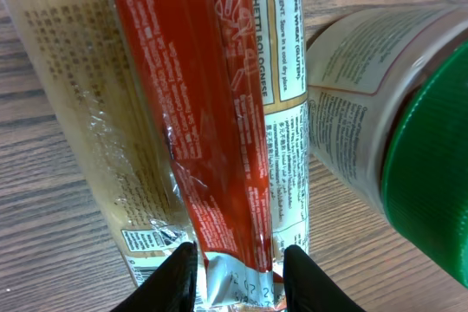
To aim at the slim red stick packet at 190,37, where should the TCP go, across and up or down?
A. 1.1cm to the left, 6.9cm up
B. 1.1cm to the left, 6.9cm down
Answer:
A
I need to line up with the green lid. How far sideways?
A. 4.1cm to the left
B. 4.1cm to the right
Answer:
B
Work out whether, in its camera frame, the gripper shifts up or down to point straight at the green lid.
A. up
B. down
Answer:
A
